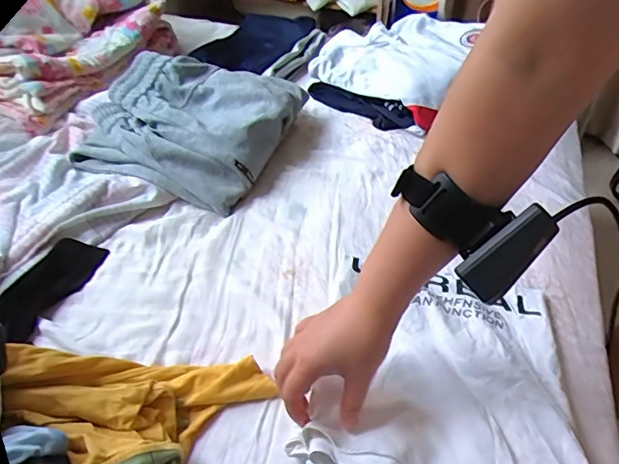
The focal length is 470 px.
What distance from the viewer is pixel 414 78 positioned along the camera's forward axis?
79.1 centimetres

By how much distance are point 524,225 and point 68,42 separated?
0.991 m

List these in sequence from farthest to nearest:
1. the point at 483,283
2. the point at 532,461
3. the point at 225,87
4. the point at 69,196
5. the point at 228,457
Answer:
the point at 225,87
the point at 69,196
the point at 228,457
the point at 532,461
the point at 483,283

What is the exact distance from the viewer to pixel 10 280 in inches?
21.90

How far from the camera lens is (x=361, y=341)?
0.365m

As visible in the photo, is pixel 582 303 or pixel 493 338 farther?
pixel 582 303

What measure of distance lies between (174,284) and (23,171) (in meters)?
0.345

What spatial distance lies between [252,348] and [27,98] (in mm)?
598

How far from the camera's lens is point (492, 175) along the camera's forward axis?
0.300 metres

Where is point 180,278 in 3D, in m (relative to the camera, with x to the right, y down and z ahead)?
(-0.157, 0.057, 0.577)

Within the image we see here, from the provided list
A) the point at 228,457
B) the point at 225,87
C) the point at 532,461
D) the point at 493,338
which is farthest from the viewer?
the point at 225,87

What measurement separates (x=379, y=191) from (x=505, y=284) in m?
0.386

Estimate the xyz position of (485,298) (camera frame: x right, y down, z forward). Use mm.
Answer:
(118, 45, 318)

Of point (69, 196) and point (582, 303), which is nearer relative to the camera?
point (582, 303)

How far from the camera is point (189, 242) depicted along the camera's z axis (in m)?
0.628

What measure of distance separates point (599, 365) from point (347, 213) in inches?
13.42

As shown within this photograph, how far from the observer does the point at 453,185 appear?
0.310 meters

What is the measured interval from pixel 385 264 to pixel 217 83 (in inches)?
20.92

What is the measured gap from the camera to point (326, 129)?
32.41 inches

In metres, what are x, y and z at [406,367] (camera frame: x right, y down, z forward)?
(0.092, 0.129, 0.451)

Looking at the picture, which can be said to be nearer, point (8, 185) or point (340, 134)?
point (8, 185)

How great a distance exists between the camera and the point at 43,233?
597 millimetres

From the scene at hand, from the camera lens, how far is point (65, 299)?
1.824 feet
